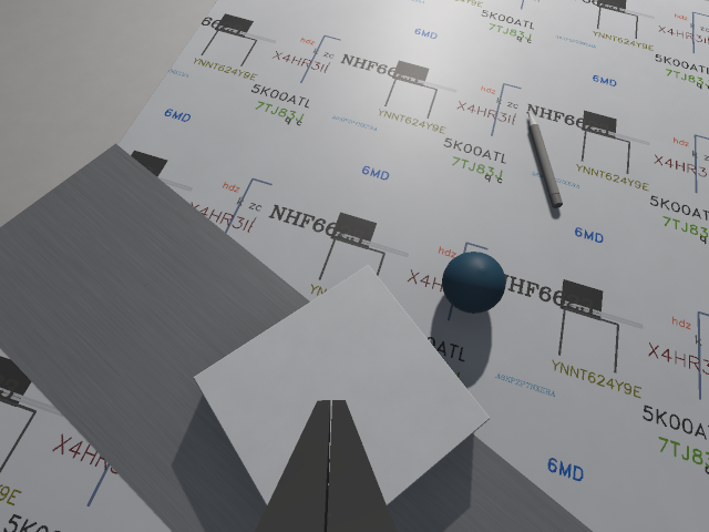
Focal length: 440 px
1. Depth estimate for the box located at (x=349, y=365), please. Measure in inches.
14.1 inches
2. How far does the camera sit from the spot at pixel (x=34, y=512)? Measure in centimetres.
34.1 centimetres
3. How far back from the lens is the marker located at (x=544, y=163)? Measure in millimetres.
494 millimetres
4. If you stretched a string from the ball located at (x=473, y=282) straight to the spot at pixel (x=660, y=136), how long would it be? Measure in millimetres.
349 millimetres
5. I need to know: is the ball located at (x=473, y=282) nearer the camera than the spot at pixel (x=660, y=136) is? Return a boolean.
True
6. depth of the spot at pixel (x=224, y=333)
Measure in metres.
0.406 metres
